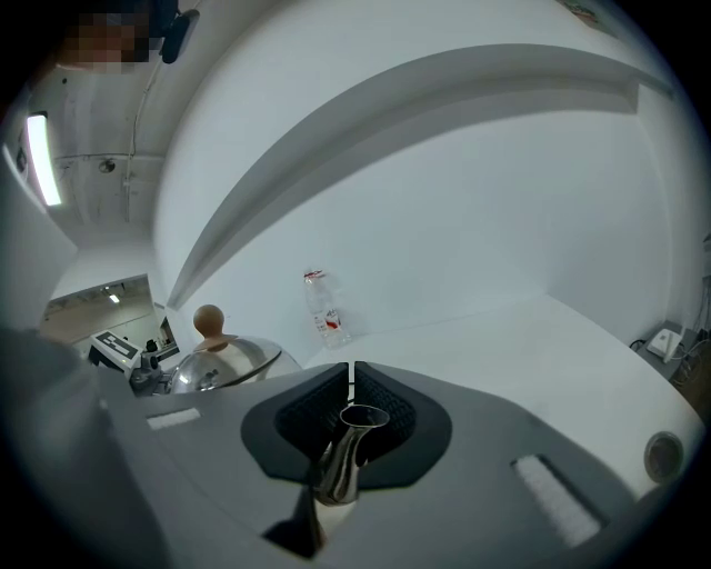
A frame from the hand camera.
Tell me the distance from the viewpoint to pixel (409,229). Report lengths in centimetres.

I'd estimate 48.1 centimetres.

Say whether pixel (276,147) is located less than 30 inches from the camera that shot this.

Yep.

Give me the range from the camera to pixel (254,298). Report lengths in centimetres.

Its depth is about 84.9 centimetres.

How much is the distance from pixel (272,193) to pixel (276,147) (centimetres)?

Somewhere around 25.8 centimetres.

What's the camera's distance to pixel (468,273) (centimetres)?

44.1 centimetres or so.

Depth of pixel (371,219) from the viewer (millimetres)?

Its depth is about 518 millimetres.

